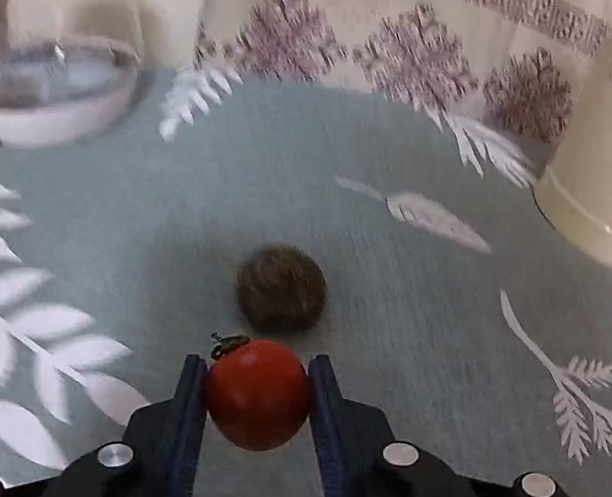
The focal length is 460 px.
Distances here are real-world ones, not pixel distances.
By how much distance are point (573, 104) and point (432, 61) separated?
0.216 metres

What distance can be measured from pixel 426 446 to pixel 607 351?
157 millimetres

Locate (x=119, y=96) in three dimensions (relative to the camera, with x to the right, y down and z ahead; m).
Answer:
(-0.141, -0.118, 0.318)

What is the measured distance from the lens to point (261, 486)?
14.9 cm

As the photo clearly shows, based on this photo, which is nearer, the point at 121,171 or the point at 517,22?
the point at 121,171

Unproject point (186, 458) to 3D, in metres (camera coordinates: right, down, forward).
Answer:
(-0.023, 0.042, 0.083)

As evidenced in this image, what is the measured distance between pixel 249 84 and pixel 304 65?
0.103m

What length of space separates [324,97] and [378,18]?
0.430 ft

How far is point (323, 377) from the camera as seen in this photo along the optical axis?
111mm

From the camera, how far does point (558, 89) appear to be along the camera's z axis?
513mm

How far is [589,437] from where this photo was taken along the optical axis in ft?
0.614

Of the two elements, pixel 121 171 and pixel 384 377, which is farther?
pixel 121 171

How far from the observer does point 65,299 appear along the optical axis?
0.622 feet

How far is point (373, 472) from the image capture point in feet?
0.255

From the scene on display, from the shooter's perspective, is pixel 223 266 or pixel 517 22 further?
pixel 517 22

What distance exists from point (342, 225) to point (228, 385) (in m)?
0.179

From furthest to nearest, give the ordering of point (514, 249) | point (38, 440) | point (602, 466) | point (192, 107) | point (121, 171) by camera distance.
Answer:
point (192, 107) > point (514, 249) > point (121, 171) > point (602, 466) > point (38, 440)

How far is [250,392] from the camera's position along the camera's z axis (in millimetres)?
107

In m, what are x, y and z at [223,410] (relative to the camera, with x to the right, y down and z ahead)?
(-0.020, 0.041, 0.109)

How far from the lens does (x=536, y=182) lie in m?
0.404

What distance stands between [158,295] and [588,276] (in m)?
0.304

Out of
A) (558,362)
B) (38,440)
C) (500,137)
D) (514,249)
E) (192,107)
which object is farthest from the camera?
(500,137)

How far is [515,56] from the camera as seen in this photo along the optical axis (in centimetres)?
51.0
